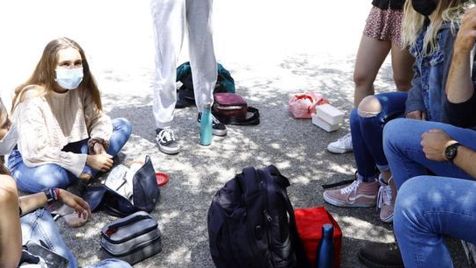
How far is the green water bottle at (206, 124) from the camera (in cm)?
440.2
